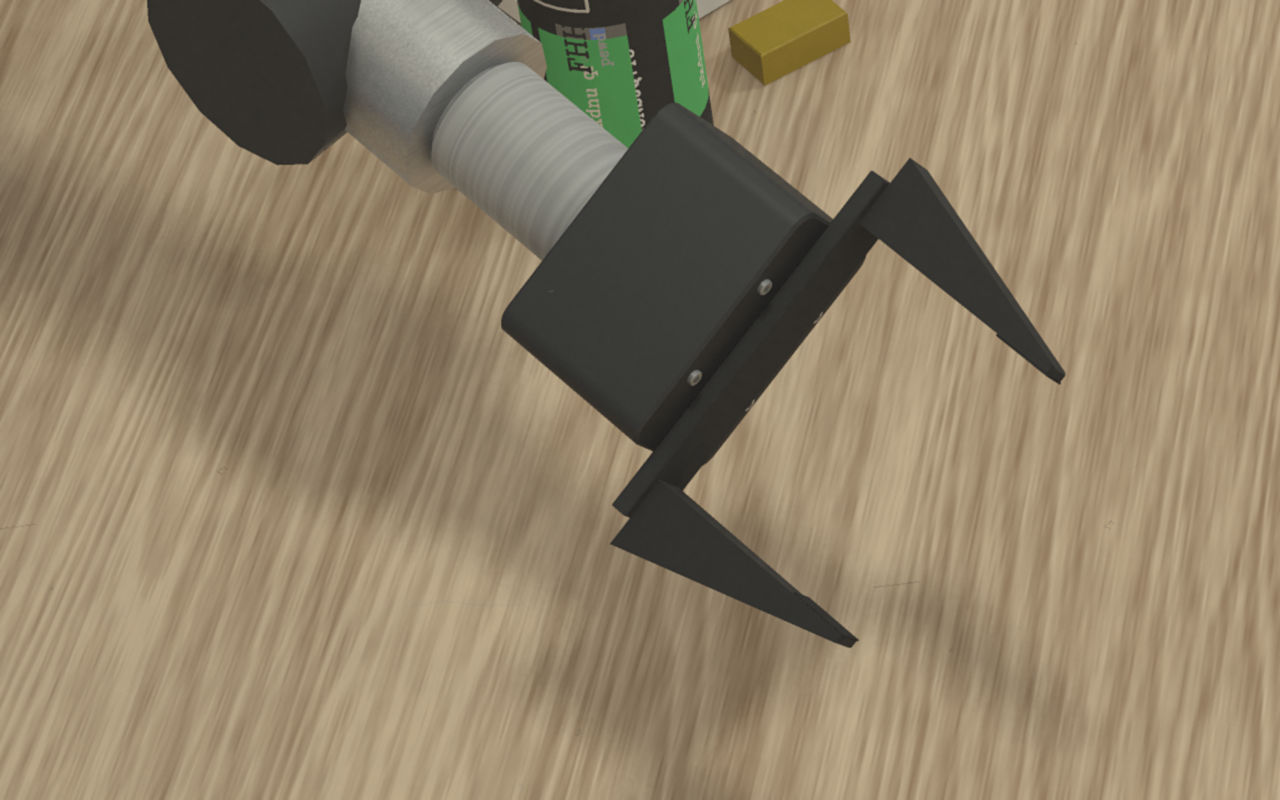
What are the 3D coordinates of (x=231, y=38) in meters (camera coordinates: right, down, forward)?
(-0.128, -0.113, 1.351)

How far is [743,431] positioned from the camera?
1.544 meters

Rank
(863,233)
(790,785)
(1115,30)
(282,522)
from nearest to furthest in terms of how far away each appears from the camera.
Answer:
(863,233)
(790,785)
(282,522)
(1115,30)

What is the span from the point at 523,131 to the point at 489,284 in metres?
0.300

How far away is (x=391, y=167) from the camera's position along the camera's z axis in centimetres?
135.2

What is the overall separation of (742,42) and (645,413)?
42.8cm

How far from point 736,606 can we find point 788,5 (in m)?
0.308

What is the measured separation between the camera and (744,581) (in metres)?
1.282

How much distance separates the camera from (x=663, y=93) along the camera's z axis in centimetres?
160.8

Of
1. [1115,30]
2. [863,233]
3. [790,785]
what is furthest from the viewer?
[1115,30]

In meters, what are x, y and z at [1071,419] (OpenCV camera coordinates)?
(0.152, 0.007, 1.529)

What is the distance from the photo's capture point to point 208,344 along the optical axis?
161.2 centimetres

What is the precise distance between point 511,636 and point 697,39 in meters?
0.261

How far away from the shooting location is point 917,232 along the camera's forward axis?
4.199 feet

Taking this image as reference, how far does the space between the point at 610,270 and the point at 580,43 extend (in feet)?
1.011

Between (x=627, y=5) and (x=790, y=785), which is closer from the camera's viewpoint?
(x=790, y=785)

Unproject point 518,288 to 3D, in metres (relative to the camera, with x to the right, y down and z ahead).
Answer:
(-0.045, -0.042, 1.614)

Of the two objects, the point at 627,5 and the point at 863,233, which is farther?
the point at 627,5

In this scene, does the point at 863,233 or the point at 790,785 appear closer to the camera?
the point at 863,233

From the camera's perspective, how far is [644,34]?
1586 millimetres

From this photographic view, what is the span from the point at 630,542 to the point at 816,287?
9.5 cm

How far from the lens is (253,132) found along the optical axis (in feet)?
4.521

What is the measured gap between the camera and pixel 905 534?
1.498 m
